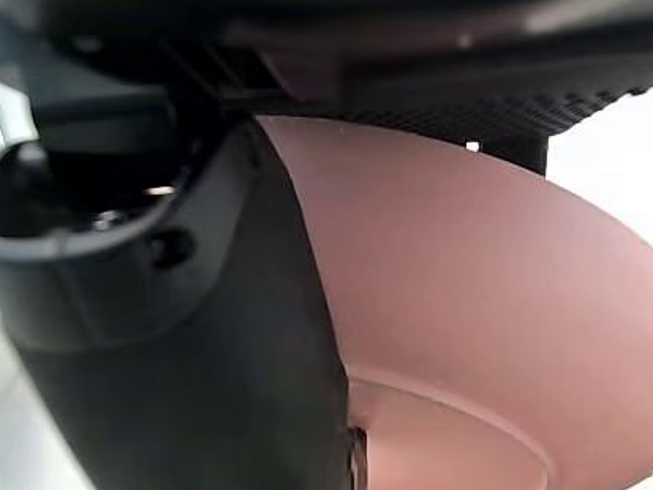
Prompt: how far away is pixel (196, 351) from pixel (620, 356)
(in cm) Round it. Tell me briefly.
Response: That's roughly 7 cm.

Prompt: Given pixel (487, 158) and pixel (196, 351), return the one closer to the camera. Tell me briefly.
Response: Closer: pixel (196, 351)

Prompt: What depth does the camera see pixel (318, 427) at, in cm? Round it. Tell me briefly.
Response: The camera is 7 cm from pixel (318, 427).

